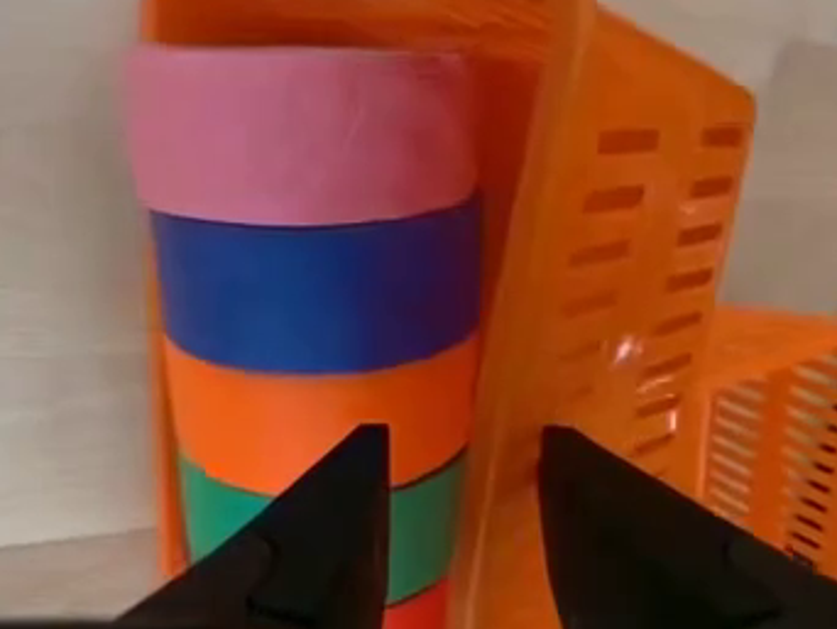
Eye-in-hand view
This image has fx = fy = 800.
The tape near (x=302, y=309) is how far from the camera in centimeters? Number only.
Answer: 11.3
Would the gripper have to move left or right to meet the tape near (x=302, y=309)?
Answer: left
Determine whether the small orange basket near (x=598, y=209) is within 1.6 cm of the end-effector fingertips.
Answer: Nope.
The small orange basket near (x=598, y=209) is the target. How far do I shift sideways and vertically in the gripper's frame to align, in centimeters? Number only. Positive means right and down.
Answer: (1.5, -3.4)
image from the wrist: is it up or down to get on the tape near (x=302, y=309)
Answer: up
